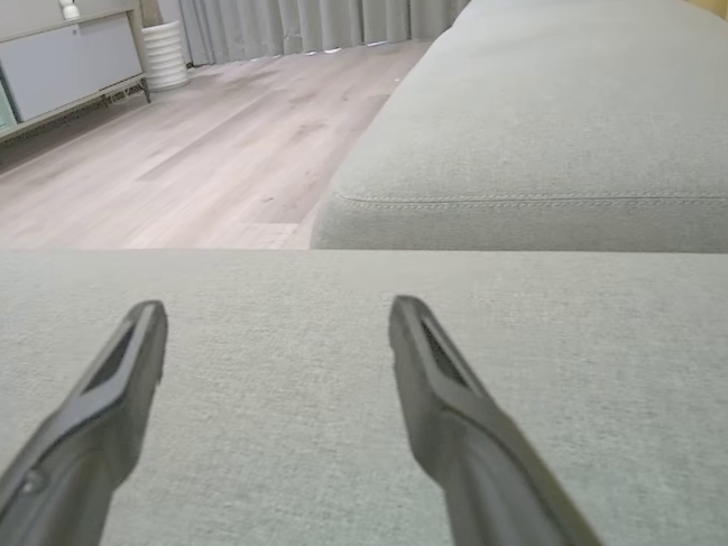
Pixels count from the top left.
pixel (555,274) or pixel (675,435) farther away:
Pixel (555,274)
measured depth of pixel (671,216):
0.497 meters
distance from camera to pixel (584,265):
0.341 meters
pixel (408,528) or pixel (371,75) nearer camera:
Pixel (408,528)
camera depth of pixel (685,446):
0.208 meters
